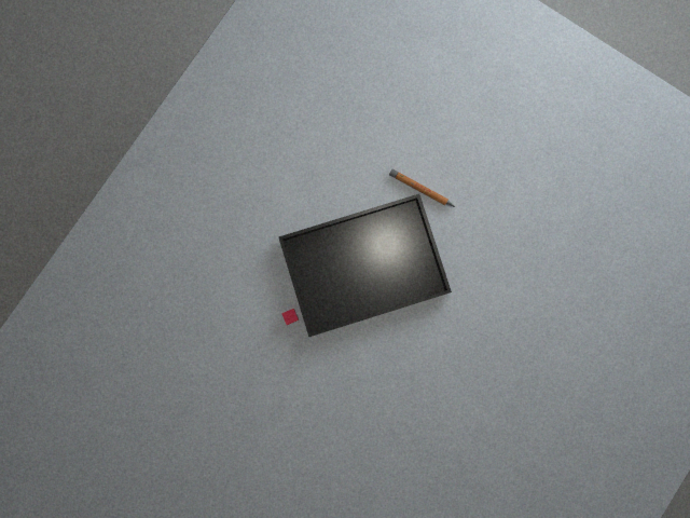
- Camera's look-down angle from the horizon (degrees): 85
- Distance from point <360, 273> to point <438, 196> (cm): 19.8
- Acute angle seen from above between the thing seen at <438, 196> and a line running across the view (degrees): 29
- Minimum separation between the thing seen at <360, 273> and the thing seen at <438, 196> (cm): 0.8
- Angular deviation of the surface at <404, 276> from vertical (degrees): 90
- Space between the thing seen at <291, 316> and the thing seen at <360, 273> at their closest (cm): 0.9
